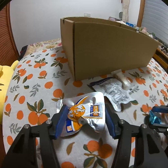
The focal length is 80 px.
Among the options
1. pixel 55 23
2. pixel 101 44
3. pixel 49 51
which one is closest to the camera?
pixel 101 44

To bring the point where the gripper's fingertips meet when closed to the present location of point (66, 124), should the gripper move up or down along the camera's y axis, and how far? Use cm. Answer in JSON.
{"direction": "down", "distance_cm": 2.2}

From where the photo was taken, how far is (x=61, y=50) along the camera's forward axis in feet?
0.907

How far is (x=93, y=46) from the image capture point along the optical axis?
12.0 cm

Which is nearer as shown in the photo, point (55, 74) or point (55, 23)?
point (55, 74)

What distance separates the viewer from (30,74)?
0.613ft

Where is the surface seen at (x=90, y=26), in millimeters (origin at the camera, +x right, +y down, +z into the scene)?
(9, -81, 91)

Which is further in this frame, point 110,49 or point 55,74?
point 55,74

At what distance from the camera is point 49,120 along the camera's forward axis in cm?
7.5

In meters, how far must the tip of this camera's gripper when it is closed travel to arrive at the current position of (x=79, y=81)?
0.065

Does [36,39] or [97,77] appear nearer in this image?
[97,77]

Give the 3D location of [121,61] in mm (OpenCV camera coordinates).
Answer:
(90, -55, 174)

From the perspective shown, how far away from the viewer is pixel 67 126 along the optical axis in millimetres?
103

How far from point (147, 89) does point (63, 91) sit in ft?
0.727

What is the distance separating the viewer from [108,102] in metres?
0.146

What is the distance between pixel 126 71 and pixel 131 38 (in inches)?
4.41

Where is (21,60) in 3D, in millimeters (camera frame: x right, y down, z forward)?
(-259, -101, 241)

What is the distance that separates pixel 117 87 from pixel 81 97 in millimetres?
73

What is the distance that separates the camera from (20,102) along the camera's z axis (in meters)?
0.132

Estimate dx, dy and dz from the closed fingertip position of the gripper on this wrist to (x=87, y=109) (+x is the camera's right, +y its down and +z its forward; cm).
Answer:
(0.2, -0.1, -2.1)

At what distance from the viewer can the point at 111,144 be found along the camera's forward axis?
0.094m

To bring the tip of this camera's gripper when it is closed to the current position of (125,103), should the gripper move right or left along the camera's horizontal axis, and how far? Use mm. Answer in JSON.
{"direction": "right", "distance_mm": 71}

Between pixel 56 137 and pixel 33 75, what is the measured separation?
0.183m

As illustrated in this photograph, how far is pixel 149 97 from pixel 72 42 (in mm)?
221

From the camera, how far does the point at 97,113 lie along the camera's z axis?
0.339ft

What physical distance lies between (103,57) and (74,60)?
5.6 cm

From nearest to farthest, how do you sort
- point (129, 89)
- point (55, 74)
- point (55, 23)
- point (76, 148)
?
point (76, 148) → point (129, 89) → point (55, 74) → point (55, 23)
